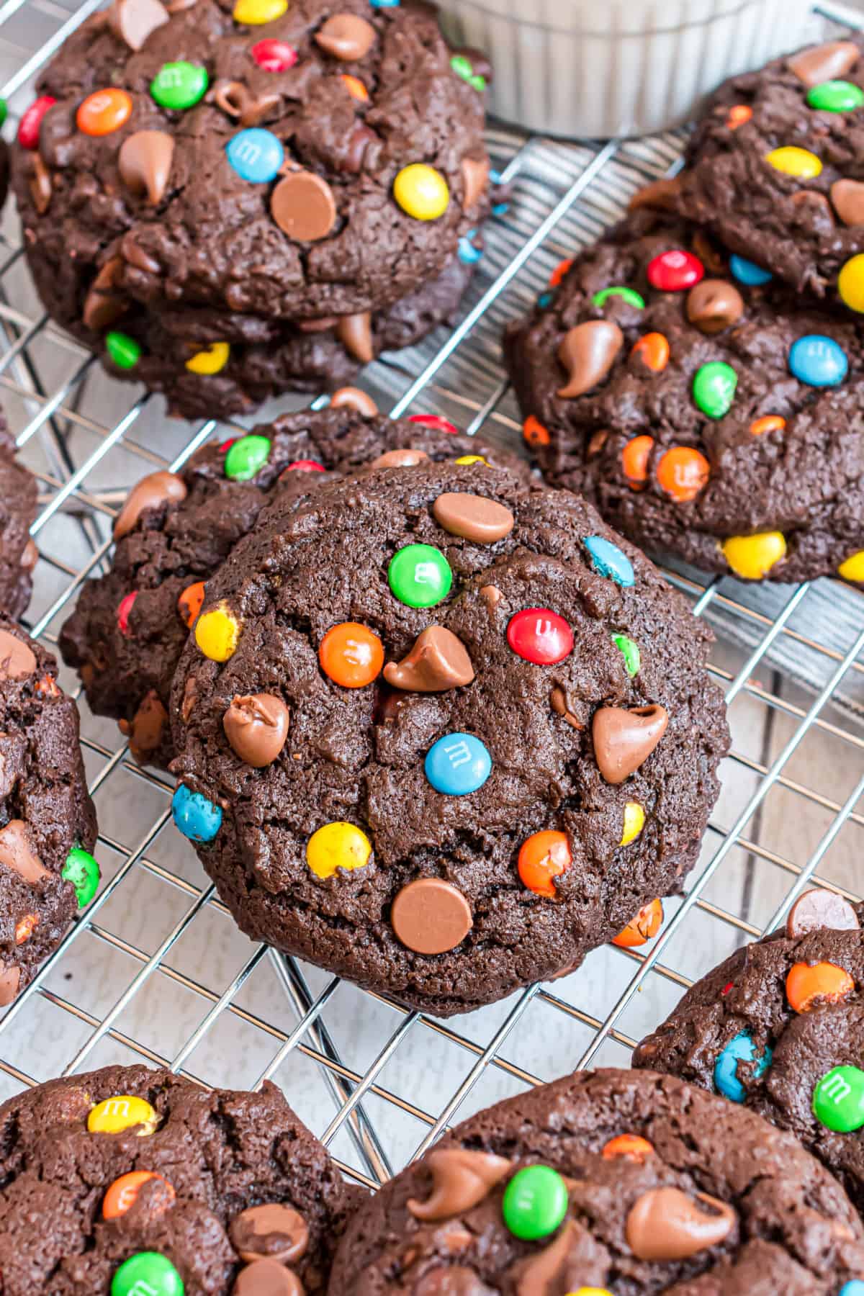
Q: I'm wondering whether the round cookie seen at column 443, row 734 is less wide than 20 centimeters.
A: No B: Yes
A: B
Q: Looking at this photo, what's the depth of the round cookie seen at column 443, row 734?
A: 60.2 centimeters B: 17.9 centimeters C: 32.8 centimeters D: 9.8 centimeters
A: C
